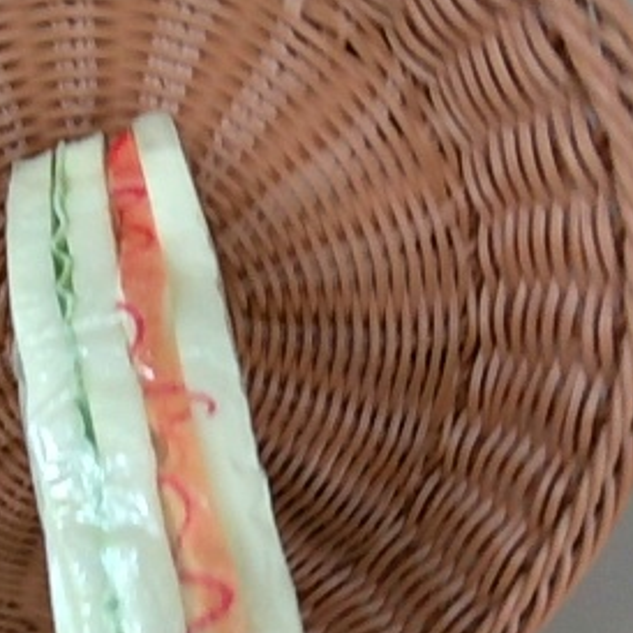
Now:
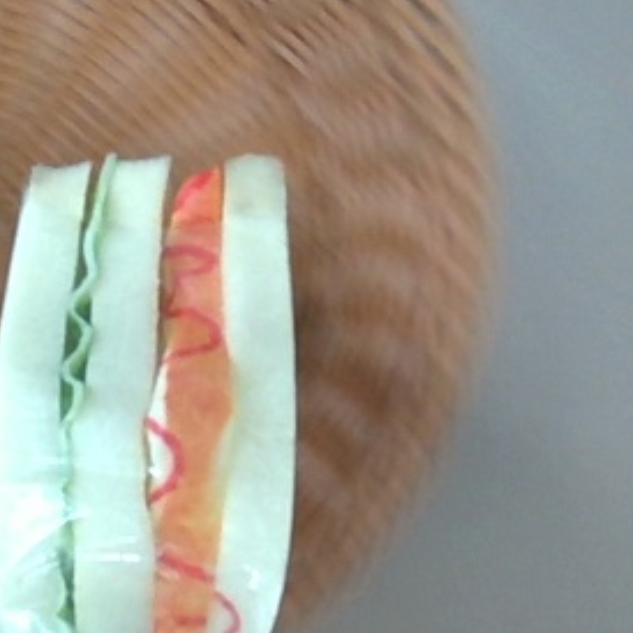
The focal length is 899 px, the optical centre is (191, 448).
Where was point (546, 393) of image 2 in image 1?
out of view
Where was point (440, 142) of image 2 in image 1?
[616, 144]
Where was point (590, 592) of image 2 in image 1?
out of view
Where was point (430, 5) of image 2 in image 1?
out of view
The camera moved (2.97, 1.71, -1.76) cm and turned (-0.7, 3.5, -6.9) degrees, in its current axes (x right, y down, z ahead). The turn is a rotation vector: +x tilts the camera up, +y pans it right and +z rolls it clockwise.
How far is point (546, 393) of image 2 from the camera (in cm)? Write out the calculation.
Same point in image 1: out of view, so can't triangulate
Depth ≈ 30.4 cm
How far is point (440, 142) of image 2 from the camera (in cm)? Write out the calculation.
Same point in image 1: (616, 144)
Lens distortion: small
Without the rotation = (616, 144) rotated by (0.7, -3.5, 6.9) degrees = (585, 189)
Parallax in x = 585 - 440 = 145 px
Pixels from centre = 585 - 191 = 394 px
Depth = (focal length · move right - pixels from centre · move ahead) / parallax = (899 · 2.97 - 394 · (-1.76)) / 145 = (2670.03 - (-693.44)) / 145 = 3363.47 / 145 = 23.2 cm
